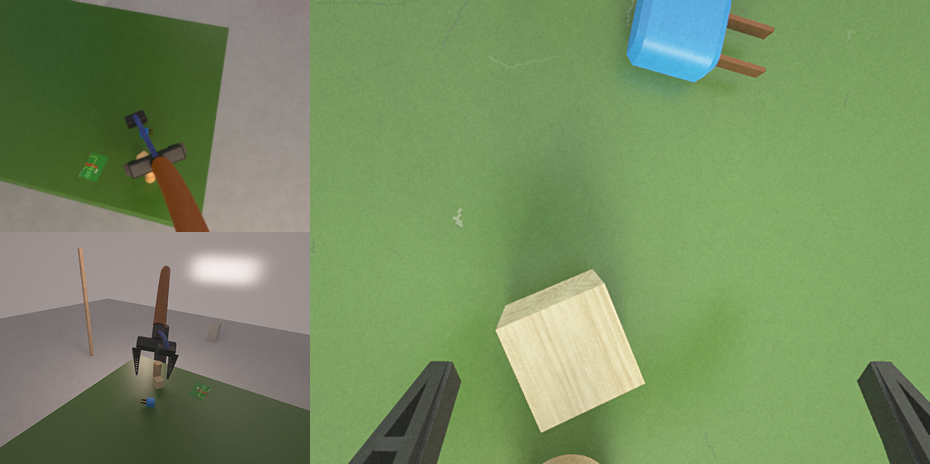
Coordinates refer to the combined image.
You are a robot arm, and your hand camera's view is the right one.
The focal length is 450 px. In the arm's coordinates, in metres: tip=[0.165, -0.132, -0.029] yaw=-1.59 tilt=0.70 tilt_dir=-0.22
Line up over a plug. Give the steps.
Plug: pixel (689, 38)
Spot straight below the gripper: (635, 334)
Offset right in the image: about 0.010 m
Offset up in the image: about 0.090 m
Image right, in the arm's axes = (cos(yaw), sin(yaw)) = (cos(-1.59), sin(-1.59)) = (-0.019, -1.000)
Image up, in the arm's axes = (-sin(yaw), cos(yaw)) = (1.000, -0.019)
Move = offset right * image right + offset up * image up = 0.010 * (-0.019, -1.000) + 0.090 * (1.000, -0.019) = (0.090, -0.012) m
New position = tip + move = (0.165, -0.132) + (0.090, -0.012) = (0.255, -0.144) m
Distance to move = sqrt(0.090^2 + (-0.012)^2) = 0.091 m
Lined up already (within 0.02 m)? 0.091 >= 0.02, so no
